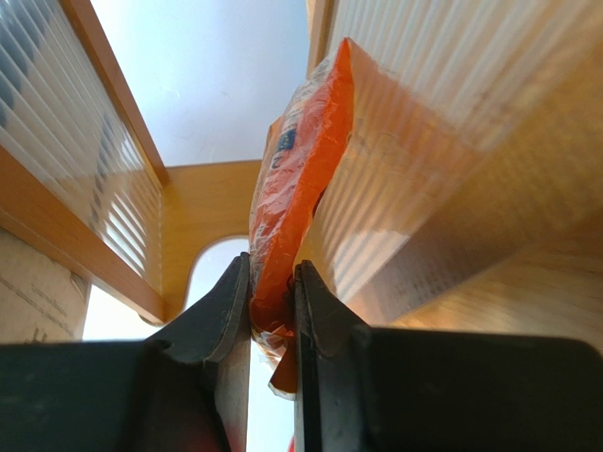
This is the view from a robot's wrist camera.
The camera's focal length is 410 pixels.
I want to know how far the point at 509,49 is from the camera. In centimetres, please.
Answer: 10.6
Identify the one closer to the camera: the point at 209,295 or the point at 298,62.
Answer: point at 209,295
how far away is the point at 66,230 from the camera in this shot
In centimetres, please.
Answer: 16.7
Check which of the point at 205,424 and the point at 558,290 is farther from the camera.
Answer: point at 558,290
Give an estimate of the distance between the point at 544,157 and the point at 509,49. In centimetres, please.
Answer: 5.1
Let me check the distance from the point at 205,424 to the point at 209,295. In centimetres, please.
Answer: 5.2
